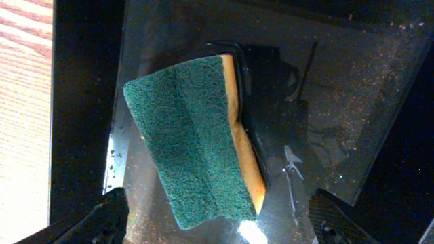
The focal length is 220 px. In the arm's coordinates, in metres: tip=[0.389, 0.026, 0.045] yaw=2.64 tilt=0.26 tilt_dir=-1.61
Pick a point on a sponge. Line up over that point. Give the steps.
Sponge: pixel (193, 143)
Going straight down, the gripper lands at: (221, 179)
Offset right in the picture ≈ -0.015 m
Offset up in the picture ≈ 0.019 m
Picture right, in the arm's axes = (cos(yaw), sin(yaw)) = (cos(2.64), sin(2.64)) = (-0.877, 0.481)
Picture up, in the arm's axes = (-sin(yaw), cos(yaw)) = (-0.481, -0.877)
Move = offset right × picture right + offset up × picture up = -0.015 × (-0.877, 0.481) + 0.019 × (-0.481, -0.877) = (0.004, -0.024) m
Goal = tip + move = (0.389, 0.026) + (0.004, -0.024) = (0.393, 0.002) m
Distance to move = √(0.004² + (-0.024)²) = 0.024 m
Already lined up (within 0.02 m)? 0.024 ≥ 0.02, so no
